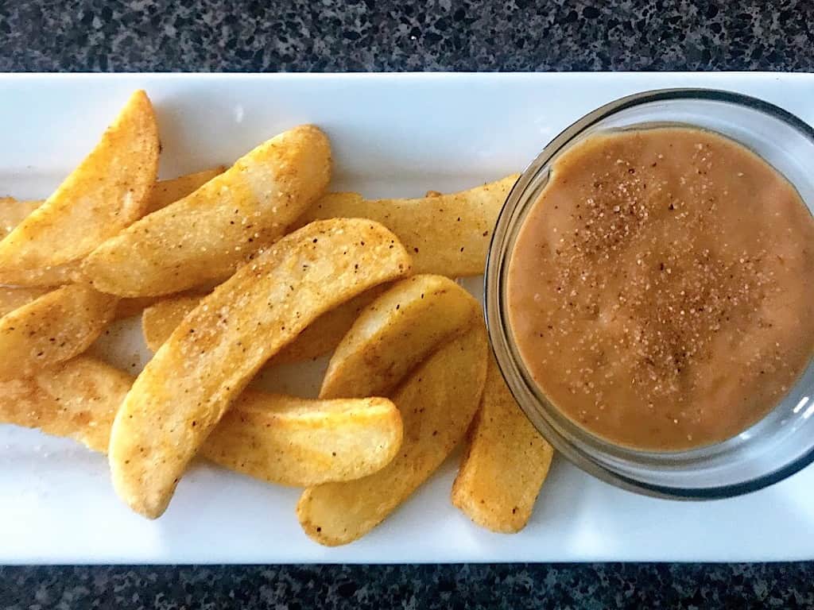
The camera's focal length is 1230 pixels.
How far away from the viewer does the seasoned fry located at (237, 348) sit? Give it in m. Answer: 0.274 m
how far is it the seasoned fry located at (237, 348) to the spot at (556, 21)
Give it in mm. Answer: 123 mm
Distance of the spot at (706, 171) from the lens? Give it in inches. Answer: 10.6 in
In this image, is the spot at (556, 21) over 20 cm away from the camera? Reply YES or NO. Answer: YES
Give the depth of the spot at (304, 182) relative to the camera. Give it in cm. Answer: 28.3 cm
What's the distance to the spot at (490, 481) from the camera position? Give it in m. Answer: 0.285 m
